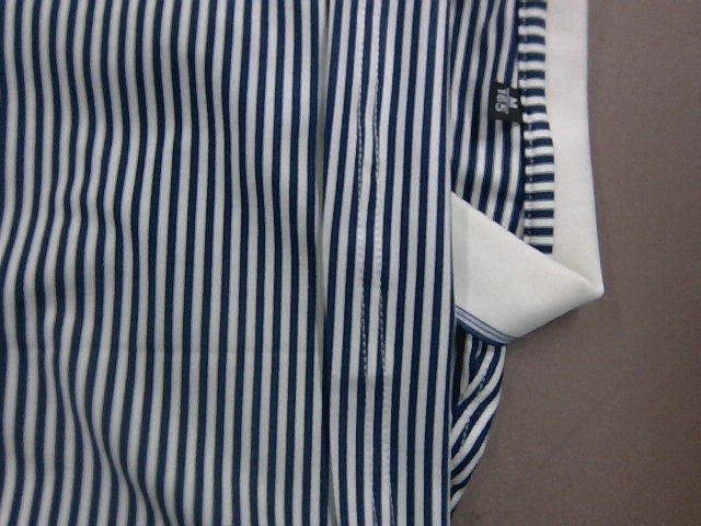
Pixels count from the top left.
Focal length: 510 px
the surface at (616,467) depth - 7.8 inches.
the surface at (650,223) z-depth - 8.1 inches.
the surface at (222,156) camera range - 7.2 inches.
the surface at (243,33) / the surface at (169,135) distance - 1.8 inches.
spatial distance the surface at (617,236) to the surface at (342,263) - 4.5 inches.
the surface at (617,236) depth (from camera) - 8.0 inches.
